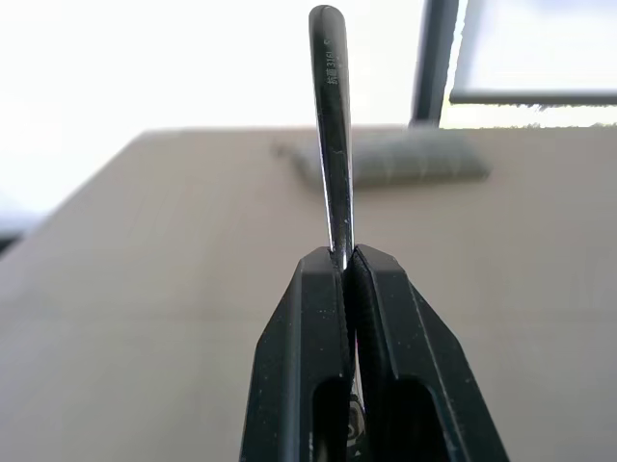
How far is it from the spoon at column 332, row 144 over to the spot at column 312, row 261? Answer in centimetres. Somewhere around 2.9 centimetres.
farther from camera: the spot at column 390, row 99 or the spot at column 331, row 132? That's the spot at column 390, row 99.
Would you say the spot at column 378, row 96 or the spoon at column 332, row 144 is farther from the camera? It would be the spot at column 378, row 96.
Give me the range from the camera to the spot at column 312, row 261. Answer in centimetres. It's roughly 8.4 centimetres from the lens.
